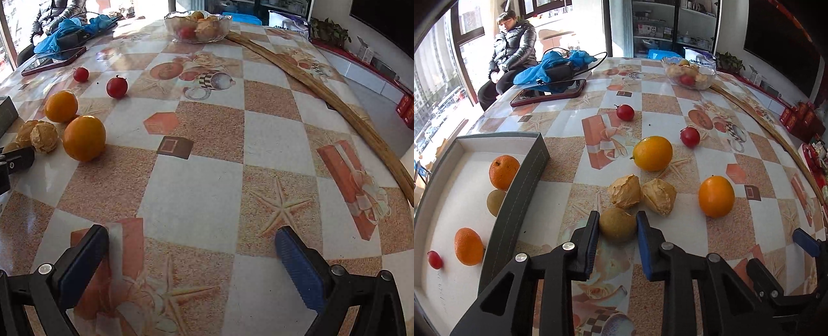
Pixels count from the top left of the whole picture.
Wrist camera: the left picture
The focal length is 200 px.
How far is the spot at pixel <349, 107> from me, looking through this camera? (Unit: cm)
19.0 cm.
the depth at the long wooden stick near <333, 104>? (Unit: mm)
198 mm.
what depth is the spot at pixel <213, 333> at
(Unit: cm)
7.8 cm.
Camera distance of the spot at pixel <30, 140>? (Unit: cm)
12.9 cm.
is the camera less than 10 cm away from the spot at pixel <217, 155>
No.
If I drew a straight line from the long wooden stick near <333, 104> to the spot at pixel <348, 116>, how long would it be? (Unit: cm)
2.4 cm.
